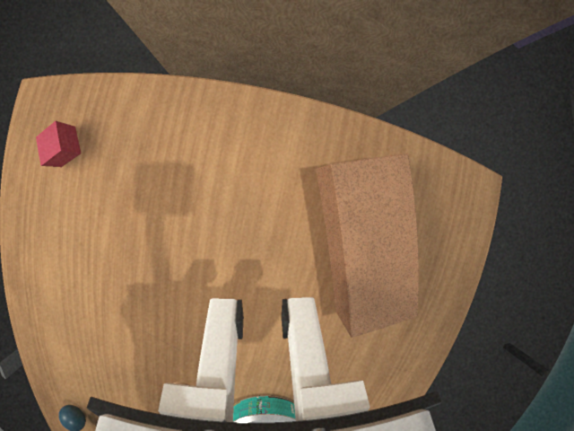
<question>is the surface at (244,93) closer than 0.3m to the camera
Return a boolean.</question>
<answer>true</answer>
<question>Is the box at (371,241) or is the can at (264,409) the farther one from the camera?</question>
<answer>the can</answer>
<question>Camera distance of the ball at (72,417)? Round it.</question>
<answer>0.17m</answer>
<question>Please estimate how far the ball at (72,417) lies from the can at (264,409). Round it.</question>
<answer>0.28m</answer>
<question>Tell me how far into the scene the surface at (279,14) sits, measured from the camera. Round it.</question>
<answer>0.30m</answer>
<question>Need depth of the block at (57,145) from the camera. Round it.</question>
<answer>0.14m</answer>
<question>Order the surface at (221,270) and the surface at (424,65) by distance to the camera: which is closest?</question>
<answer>the surface at (221,270)</answer>
